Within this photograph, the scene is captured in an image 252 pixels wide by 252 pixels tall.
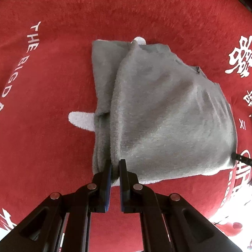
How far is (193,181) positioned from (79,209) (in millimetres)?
236

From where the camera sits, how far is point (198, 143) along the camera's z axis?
20.3 centimetres

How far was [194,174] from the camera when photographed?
19.2 centimetres

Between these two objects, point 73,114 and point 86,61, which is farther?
point 86,61

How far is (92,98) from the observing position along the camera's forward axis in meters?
0.180

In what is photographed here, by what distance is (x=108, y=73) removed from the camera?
17.7 centimetres

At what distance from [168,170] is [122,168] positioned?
98 mm

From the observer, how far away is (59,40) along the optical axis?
0.649 ft

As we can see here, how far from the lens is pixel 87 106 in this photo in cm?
17.4

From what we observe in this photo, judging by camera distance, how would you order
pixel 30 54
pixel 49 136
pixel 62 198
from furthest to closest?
pixel 30 54 > pixel 49 136 > pixel 62 198

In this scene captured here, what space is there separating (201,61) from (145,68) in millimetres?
222

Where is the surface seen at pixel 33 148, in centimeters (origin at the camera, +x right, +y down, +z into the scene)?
(-13.9, 3.2, 13.7)

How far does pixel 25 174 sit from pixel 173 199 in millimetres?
197

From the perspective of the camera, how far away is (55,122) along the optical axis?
15.5 centimetres

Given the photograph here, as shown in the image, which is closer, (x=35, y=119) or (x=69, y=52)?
(x=35, y=119)

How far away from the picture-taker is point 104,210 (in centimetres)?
6.4

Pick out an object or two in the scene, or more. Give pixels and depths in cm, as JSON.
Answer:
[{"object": "grey fleece garment", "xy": [164, 120], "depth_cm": 17.3}, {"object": "red cloth", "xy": [38, 97], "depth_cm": 15.9}]

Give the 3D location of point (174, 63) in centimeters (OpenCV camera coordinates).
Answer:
(12.1, -15.5, 25.0)
